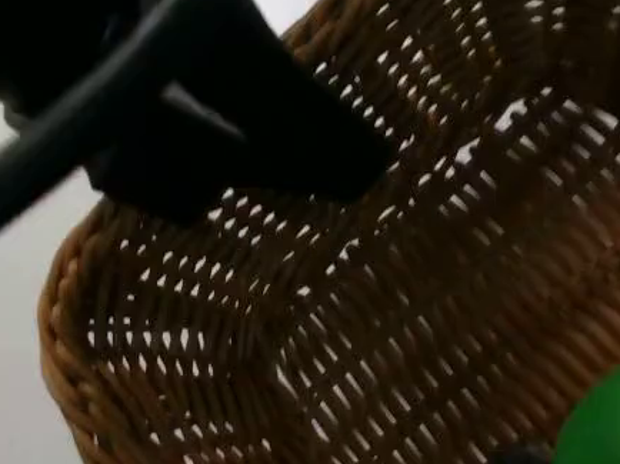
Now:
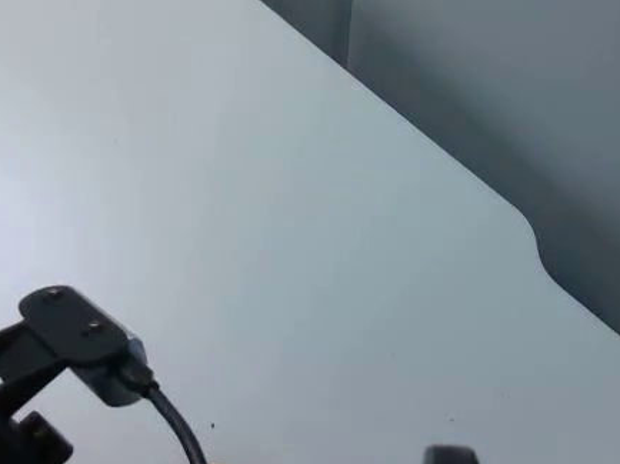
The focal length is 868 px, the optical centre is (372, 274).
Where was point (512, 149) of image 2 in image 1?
out of view
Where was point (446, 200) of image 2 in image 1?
out of view
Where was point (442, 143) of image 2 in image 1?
out of view
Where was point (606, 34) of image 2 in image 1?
out of view
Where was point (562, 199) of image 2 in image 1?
out of view
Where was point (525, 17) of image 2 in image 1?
out of view
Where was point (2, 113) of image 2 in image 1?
out of view
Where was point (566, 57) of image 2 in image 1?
out of view
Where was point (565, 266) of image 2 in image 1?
out of view
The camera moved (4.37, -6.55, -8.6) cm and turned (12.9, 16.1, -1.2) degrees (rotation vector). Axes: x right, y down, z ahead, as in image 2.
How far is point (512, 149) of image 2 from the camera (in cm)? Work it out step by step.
In image 1: out of view, so can't triangulate
Depth ≈ 68.8 cm
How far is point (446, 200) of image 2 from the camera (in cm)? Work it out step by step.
In image 1: out of view, so can't triangulate
Depth ≈ 66.9 cm
